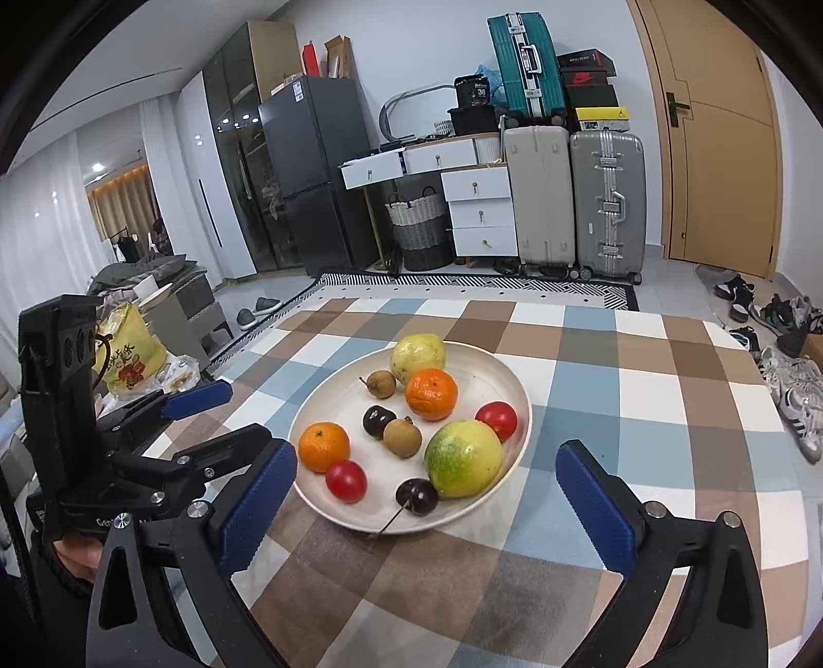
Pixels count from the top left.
Looking at the green-yellow passion fruit at (x=463, y=458), how wide is it? Give it in centimeters.
=> 5 centimetres.
How far is the stemmed cherry at (x=416, y=497) to the green-yellow passion fruit at (x=463, y=458)? Give it in centimeters.
=> 4 centimetres.
